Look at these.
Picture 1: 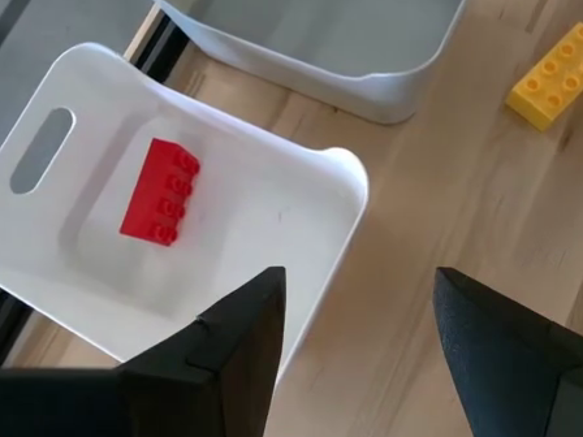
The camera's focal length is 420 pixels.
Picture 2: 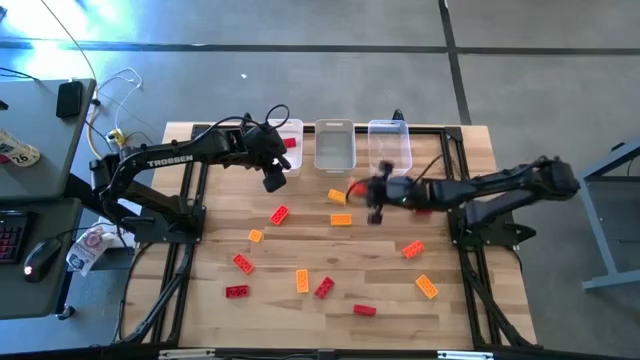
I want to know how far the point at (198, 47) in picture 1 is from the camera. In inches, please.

12.7 inches.

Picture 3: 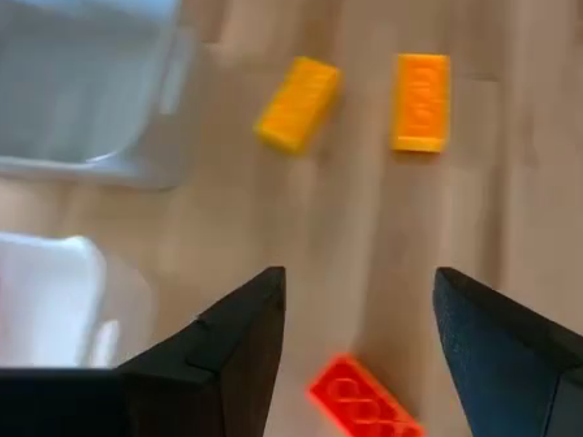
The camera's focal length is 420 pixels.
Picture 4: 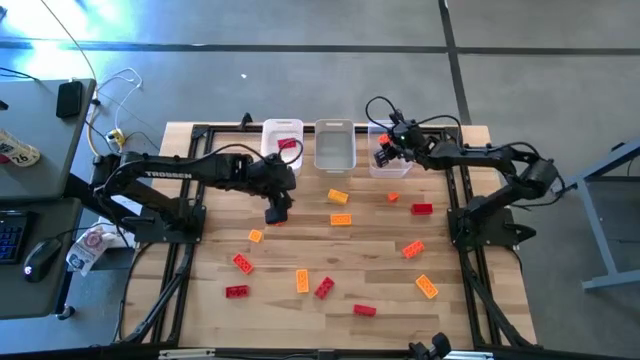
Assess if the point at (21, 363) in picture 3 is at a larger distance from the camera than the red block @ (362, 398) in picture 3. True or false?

True.

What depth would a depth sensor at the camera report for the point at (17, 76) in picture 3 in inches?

13.9 inches.

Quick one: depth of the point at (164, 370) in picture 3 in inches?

2.3 inches.

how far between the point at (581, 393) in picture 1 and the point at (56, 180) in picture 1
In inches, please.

11.7 inches.

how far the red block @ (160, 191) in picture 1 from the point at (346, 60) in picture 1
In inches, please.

6.1 inches.

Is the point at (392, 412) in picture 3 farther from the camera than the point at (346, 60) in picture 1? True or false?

False.

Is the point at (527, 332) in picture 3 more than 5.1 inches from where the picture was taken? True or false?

False.

